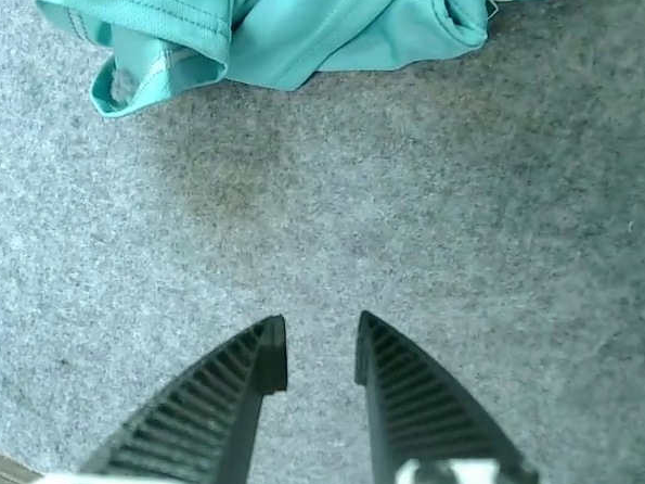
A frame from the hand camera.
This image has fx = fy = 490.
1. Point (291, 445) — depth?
0.276 meters.
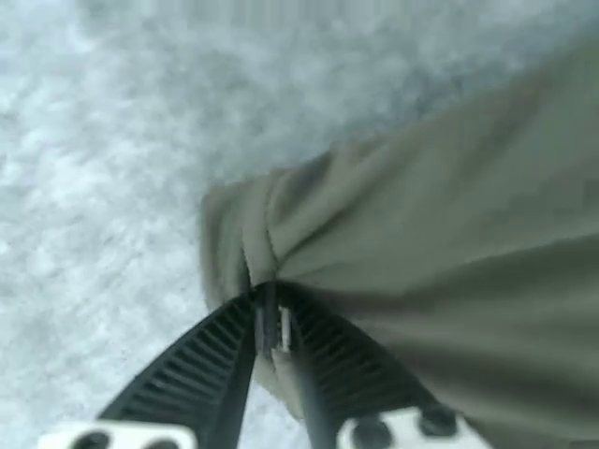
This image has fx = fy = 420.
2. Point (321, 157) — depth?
0.110 meters.
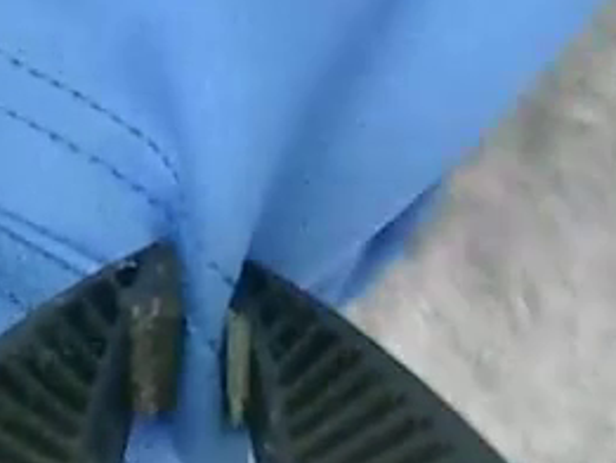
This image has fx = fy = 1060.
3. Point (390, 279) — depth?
0.192 meters.
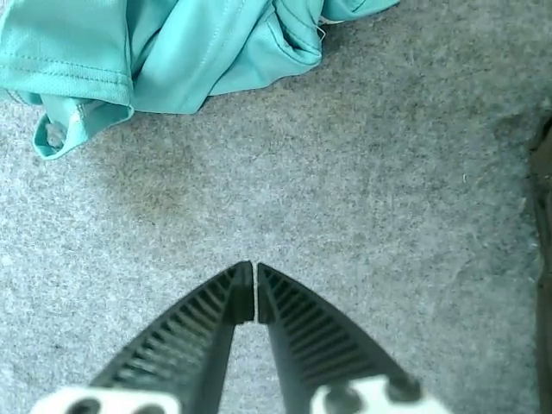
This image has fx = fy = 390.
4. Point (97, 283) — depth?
0.295 meters.
